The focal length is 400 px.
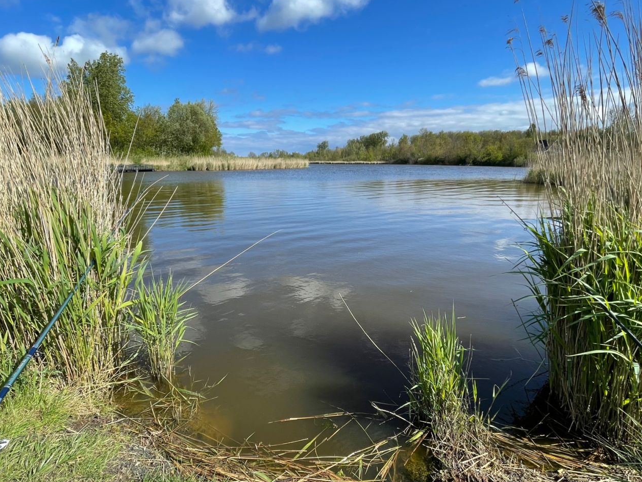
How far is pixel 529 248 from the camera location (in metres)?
9.81

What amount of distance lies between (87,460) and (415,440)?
2.29m

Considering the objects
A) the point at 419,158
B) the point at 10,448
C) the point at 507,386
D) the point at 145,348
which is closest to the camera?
the point at 10,448

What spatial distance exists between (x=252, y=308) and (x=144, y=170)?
3822 cm

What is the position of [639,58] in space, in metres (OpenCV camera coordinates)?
(2.21, -1.25, 2.87)

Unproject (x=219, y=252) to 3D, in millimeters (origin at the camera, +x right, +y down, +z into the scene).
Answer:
(-2195, 278, 8709)

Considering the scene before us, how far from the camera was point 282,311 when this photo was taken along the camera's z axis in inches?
224

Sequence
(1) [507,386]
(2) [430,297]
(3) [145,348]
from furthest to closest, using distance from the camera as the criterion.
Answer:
(2) [430,297], (3) [145,348], (1) [507,386]

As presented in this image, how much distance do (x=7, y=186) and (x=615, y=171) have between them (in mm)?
4762

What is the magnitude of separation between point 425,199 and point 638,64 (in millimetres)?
15760

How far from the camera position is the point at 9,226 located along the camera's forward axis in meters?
3.21

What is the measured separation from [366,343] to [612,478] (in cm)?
272

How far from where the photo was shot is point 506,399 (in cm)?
365

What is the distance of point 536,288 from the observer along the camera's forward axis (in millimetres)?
3369

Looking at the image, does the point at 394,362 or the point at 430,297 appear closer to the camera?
the point at 394,362

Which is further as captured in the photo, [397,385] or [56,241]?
[397,385]

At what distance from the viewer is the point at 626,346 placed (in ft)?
8.60

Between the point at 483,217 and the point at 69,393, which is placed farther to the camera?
the point at 483,217

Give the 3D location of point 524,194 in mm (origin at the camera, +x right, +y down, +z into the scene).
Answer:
(9902, -2200, 19752)

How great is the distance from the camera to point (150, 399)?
12.1ft

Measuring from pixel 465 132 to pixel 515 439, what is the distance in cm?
8353

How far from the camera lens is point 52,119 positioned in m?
3.63

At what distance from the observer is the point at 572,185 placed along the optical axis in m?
3.11
